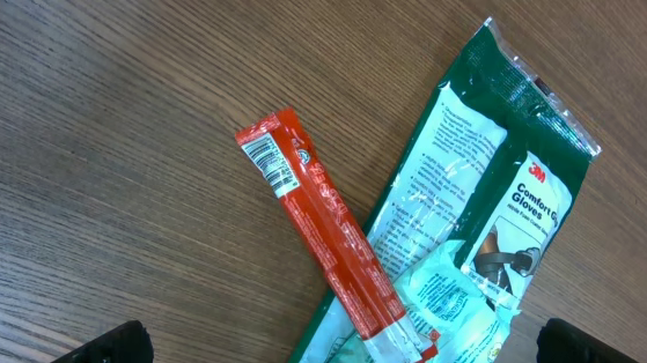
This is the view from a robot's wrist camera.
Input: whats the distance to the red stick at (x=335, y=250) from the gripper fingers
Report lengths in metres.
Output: 0.097
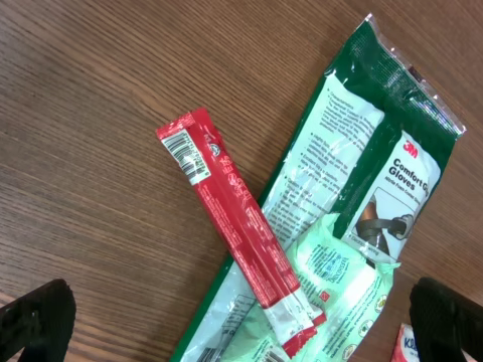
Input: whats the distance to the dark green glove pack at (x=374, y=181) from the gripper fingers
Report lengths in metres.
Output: 0.171
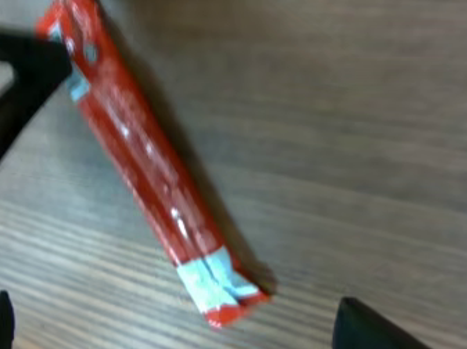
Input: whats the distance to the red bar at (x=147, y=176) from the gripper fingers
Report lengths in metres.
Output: 0.097
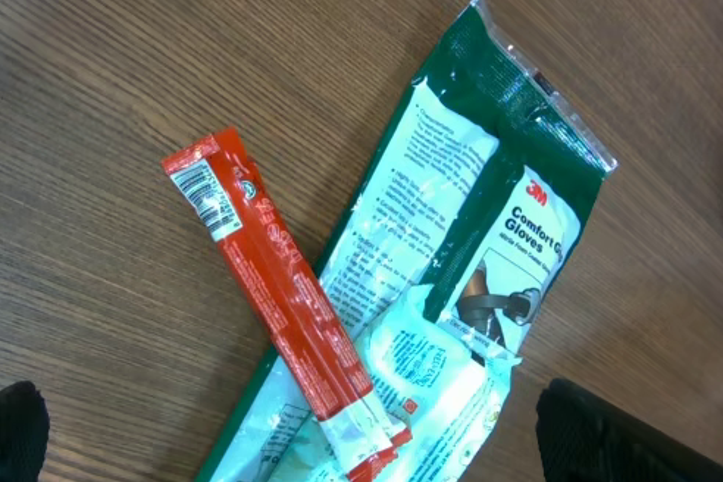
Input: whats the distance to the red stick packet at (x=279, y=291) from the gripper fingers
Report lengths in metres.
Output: 0.097
